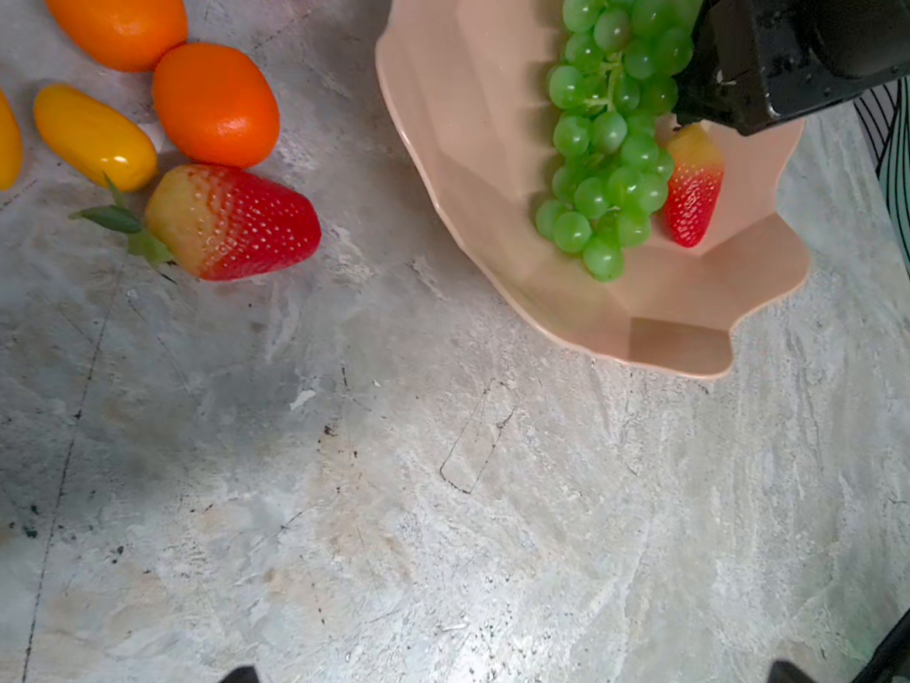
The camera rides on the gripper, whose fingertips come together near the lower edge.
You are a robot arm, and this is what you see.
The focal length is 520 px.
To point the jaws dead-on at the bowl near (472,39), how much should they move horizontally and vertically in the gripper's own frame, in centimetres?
Left: 2.1 centimetres and up: 11.6 centimetres
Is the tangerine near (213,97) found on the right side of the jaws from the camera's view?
No
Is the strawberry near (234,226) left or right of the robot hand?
Left
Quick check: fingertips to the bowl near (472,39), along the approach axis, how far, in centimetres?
24.2 centimetres
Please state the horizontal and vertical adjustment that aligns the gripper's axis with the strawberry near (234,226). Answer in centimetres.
Left: 10.1 centimetres and up: 5.1 centimetres
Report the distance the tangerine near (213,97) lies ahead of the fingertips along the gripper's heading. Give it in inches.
6.1 inches
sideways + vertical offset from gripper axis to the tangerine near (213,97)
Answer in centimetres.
Left: 11.1 centimetres and up: 9.1 centimetres
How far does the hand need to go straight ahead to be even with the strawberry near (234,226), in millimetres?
131 millimetres
